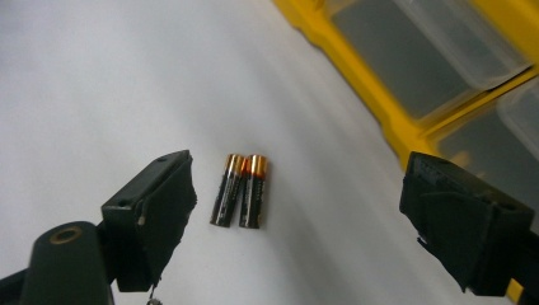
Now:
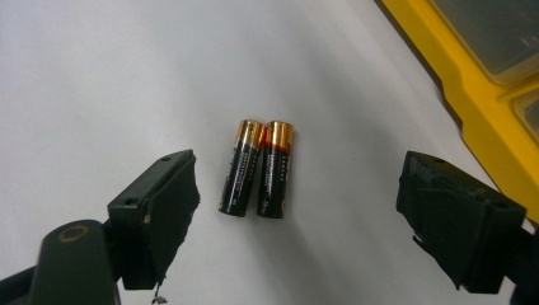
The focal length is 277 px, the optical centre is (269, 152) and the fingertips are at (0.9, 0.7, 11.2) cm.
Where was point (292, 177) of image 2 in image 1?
[267, 198]
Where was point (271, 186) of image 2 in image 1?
[250, 203]
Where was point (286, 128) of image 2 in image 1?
[262, 160]
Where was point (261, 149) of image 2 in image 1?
[242, 176]
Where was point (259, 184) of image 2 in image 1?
[241, 203]
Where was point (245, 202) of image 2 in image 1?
[230, 216]
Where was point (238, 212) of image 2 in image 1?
[224, 224]
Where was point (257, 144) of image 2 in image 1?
[240, 172]
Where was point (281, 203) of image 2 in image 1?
[257, 217]
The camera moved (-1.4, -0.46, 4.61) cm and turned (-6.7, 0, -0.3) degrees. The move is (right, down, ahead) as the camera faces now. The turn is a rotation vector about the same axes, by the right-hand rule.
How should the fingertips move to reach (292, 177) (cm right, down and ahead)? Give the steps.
Same point in image 1: (267, 198)
Lens distortion: small
With the camera's turn undone = (267, 198) rotated by (6.7, 0, 0.3) degrees = (267, 165)
Parallax in x = 267 - 292 = -25 px
Pixels from centre = 267 - 269 = -2 px
Depth = (focal length * move right - pixels from centre * move ahead) / parallax = (277 * (-1.4) - (-2) * 4.61) / (-25) = (-387.8 - (-9.22)) / (-25) = -378.58 / (-25) = 15.1 cm
Right of the camera = (x - centre x) * depth / focal length = (292 - 269) * 15.1 / 277 = 1.3 cm
Down from the camera = (y - centre y) * depth / focal length = (177 - 152) * 15.1 / 277 = 1.4 cm
From the fingertips = (right, down, depth) - fingertips = (1.3, 1.4, 15.1) - (0.9, 0.7, 11.2) = (0.4, 0.7, 3.9) cm
Between the fingers? no
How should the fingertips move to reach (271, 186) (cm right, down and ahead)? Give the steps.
Same point in image 1: (250, 203)
Lens distortion: small
With the camera's turn undone = (250, 203) rotated by (6.7, 0, 0.3) degrees = (250, 170)
Parallax in x = 250 - 271 = -21 px
Pixels from centre = 250 - 269 = -19 px
Depth = (focal length * move right - pixels from centre * move ahead) / parallax = (277 * (-1.4) - (-19) * 4.61) / (-21) = (-387.8 - (-87.59)) / (-21) = -300.21 / (-21) = 14.3 cm
Right of the camera = (x - centre x) * depth / focal length = (271 - 269) * 14.3 / 277 = 0.1 cm
Down from the camera = (y - centre y) * depth / focal length = (186 - 152) * 14.3 / 277 = 1.8 cm
From the fingertips = (right, down, depth) - fingertips = (0.1, 1.8, 14.3) - (0.9, 0.7, 11.2) = (-0.8, 1.1, 3.1) cm
Between the fingers? no
